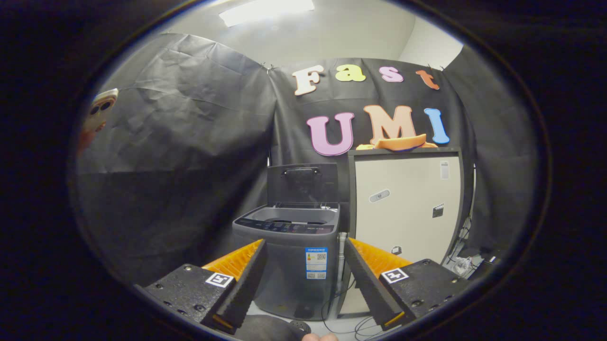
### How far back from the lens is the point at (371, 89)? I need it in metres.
0.825 metres

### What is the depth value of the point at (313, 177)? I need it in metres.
0.701 metres

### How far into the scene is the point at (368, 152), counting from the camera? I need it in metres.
0.365 metres

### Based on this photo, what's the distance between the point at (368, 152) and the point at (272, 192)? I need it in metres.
0.526 metres

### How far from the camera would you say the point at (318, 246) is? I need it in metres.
0.405 metres

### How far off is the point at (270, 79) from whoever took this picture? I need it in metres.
0.964 metres

